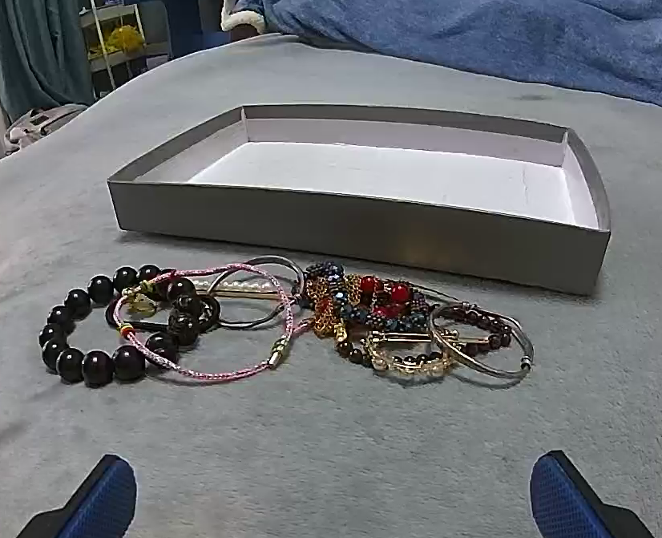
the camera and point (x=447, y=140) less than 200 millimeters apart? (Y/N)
N.
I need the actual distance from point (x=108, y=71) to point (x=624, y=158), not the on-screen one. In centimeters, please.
225.7 centimeters or so.
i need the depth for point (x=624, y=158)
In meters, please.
Estimated at 0.413 meters.
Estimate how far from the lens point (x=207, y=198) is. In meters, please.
Looks like 0.267 meters.
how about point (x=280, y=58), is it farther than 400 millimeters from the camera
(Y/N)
Y.
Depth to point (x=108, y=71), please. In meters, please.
About 2.035 meters from the camera.
